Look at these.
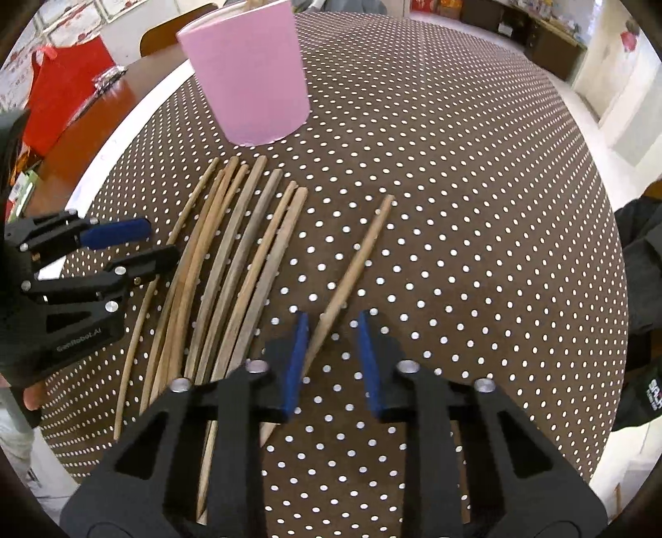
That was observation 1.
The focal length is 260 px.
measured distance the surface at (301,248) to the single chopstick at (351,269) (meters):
0.035
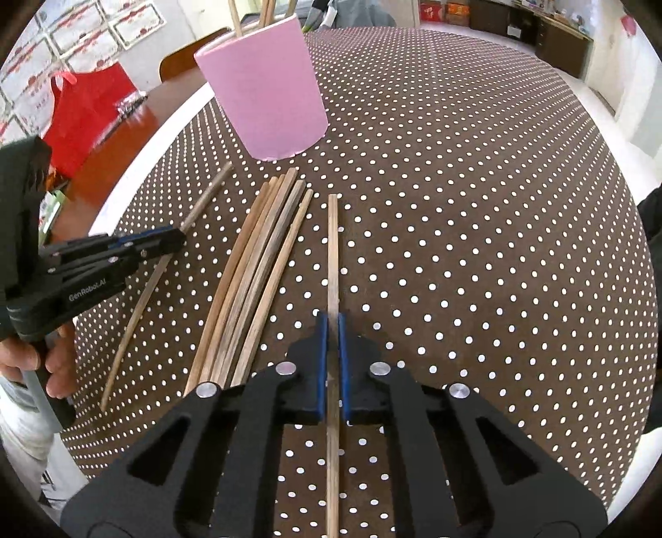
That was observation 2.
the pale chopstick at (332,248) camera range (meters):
0.160
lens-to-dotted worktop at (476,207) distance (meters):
0.158
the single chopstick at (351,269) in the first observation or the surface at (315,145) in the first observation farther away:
surface at (315,145) in the first observation
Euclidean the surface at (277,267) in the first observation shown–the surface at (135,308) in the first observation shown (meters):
0.118
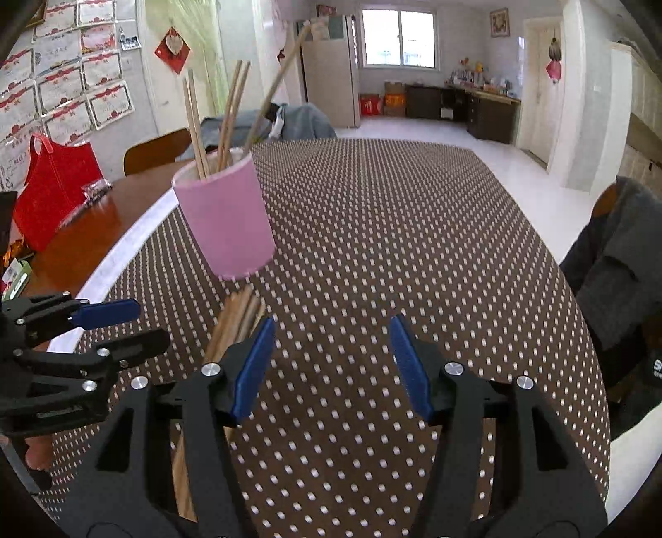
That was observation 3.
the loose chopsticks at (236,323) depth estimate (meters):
0.209
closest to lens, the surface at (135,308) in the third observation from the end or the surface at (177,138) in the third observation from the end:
surface at (135,308) in the third observation from the end
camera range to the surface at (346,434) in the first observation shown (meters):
0.118
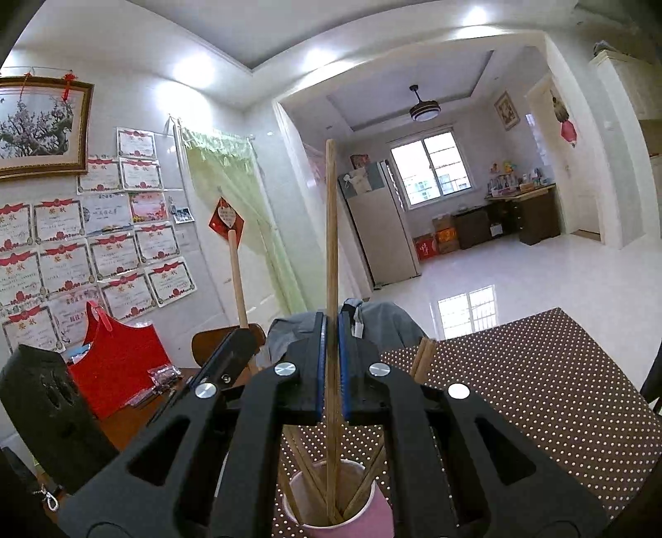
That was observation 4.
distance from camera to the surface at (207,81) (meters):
1.492
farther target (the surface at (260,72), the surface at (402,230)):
surface at (402,230)
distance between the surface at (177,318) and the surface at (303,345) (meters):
1.277
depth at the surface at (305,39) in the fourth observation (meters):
1.486
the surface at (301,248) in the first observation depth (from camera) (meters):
0.158
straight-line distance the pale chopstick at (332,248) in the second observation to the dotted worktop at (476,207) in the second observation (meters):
0.106
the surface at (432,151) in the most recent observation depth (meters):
3.878
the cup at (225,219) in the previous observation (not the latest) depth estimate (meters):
0.210
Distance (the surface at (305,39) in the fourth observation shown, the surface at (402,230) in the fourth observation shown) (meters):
2.629
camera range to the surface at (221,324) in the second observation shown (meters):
0.147
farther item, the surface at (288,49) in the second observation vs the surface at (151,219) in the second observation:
surface at (151,219) in the second observation
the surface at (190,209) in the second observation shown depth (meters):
0.209
